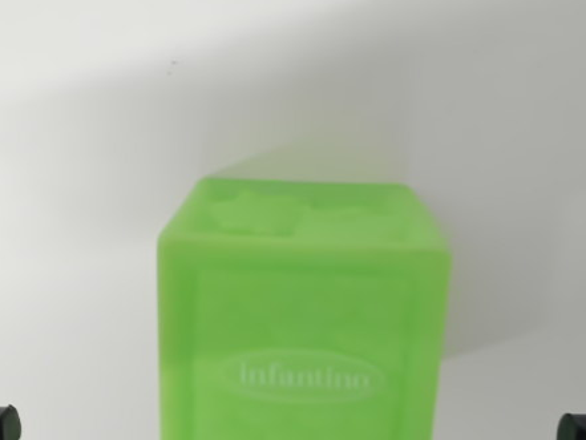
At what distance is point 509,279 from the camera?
176mm

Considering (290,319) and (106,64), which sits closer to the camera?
(290,319)

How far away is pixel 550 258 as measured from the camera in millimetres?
174

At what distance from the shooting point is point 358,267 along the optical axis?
0.121 m

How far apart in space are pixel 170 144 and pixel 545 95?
0.303 feet

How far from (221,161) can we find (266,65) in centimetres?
2.6

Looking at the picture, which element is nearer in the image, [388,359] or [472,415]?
[388,359]

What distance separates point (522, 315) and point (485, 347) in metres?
0.013

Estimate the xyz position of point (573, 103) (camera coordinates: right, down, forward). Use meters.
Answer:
(0.068, -0.028, 0.165)

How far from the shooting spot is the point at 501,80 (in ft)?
0.537

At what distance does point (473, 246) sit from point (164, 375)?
0.286 ft

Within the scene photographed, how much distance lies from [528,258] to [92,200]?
4.46 inches

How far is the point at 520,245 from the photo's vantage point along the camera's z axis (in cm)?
17.3

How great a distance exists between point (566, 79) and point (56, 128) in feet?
0.409

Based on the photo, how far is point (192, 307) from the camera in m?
0.125

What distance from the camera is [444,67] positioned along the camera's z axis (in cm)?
16.3

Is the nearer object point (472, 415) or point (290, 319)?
point (290, 319)

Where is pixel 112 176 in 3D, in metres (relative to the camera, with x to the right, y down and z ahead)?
(-0.045, -0.011, 0.171)

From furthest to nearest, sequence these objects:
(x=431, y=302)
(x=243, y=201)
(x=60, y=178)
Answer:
(x=60, y=178) > (x=243, y=201) > (x=431, y=302)

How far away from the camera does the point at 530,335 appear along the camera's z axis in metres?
0.179

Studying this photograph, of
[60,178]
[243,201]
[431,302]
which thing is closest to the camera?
[431,302]

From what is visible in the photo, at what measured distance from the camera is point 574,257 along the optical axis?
17.4 cm

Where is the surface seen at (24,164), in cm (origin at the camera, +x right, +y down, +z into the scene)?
(-6.7, -1.4, 17.1)
